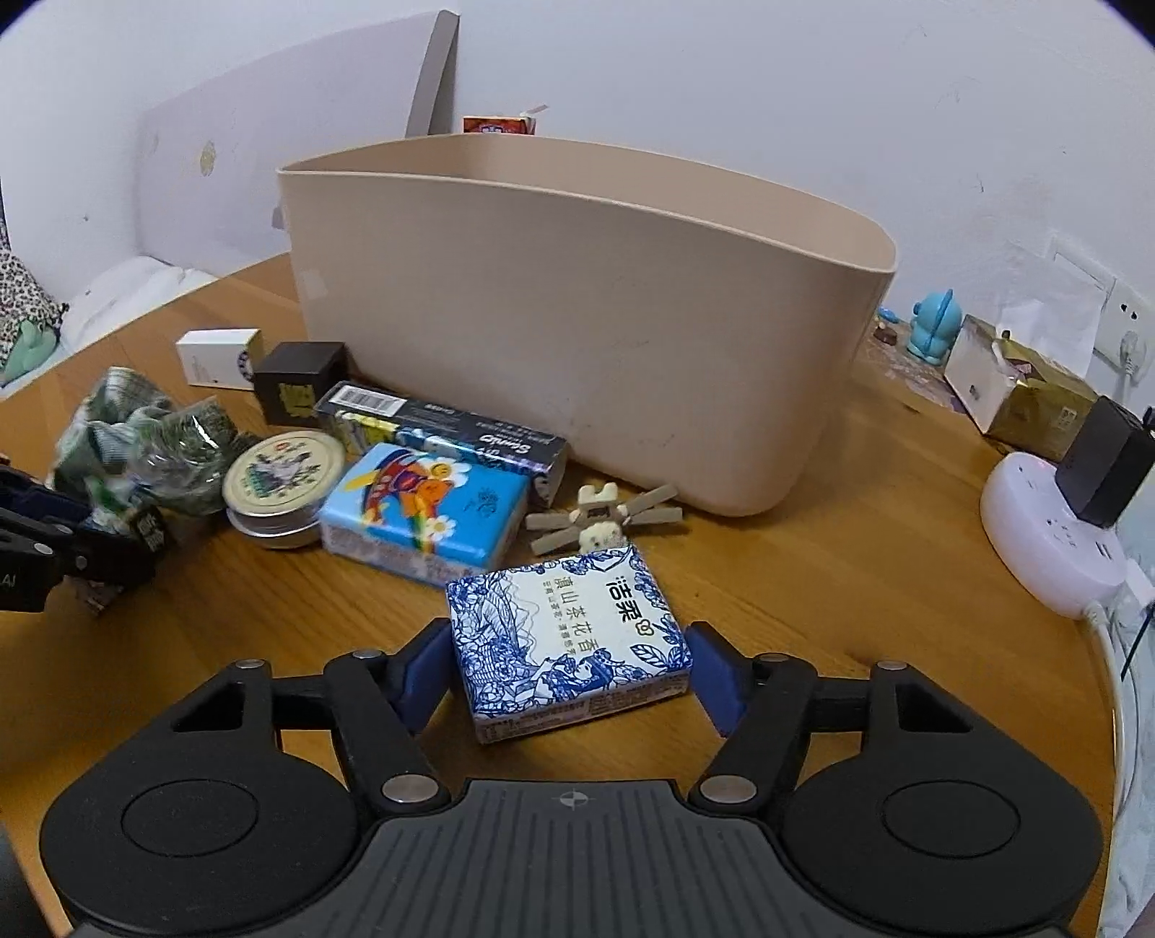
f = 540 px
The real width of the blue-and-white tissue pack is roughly 5.8 cm.
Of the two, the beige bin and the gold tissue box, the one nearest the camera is the beige bin.
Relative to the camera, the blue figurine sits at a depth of 37.8 cm.
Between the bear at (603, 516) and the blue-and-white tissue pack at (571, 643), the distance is 7.0 cm.
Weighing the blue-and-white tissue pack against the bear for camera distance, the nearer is the blue-and-white tissue pack.
